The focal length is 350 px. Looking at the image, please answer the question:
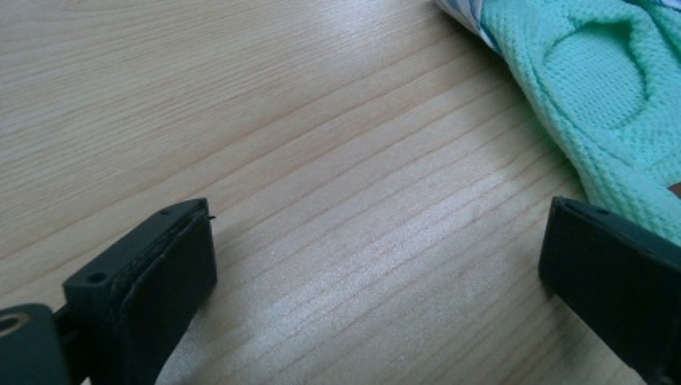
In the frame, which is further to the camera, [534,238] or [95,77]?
[95,77]

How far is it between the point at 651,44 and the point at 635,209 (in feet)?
0.231

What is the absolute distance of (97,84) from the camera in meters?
0.131

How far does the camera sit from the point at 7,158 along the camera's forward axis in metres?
0.116

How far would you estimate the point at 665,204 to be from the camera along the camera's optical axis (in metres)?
0.097

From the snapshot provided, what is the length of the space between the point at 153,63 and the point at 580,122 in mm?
155

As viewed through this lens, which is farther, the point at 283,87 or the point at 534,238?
the point at 283,87

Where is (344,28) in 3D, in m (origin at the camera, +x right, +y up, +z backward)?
(0.002, 0.068, -0.143)

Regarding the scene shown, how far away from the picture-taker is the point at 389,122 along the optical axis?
0.122m

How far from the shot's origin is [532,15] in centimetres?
12.7

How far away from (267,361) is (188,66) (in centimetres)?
11.0

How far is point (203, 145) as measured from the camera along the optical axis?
0.388ft

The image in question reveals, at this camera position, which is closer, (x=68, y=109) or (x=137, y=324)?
(x=137, y=324)

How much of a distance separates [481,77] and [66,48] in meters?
0.164

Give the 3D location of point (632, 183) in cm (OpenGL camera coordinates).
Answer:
(8.6, 0.3, -10.2)

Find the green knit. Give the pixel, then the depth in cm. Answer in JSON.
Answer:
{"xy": [611, 105], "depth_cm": 11.8}

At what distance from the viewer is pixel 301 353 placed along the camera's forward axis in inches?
3.52

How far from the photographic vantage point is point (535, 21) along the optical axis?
12.6cm
